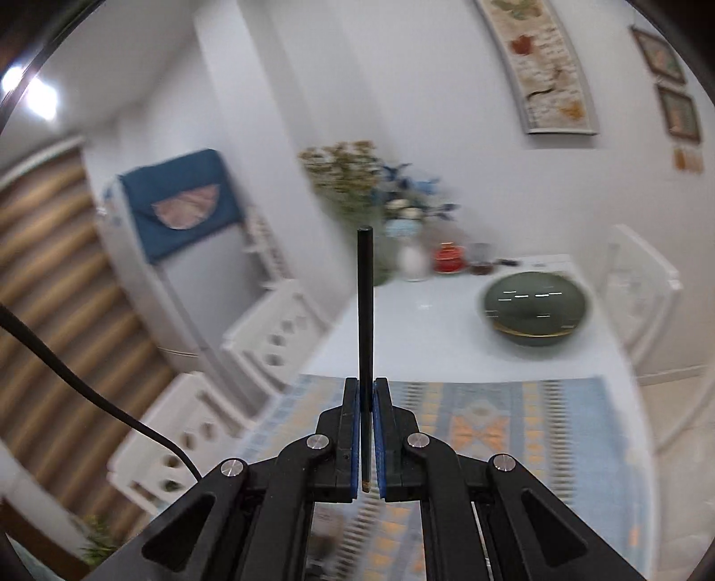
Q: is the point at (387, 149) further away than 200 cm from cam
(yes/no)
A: no
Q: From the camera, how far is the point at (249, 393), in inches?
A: about 47.7 in
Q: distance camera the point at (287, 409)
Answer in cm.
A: about 59.1 cm
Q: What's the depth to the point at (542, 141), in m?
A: about 0.591 m
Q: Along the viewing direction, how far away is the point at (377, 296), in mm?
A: about 944 mm
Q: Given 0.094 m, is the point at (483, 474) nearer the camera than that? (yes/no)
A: yes
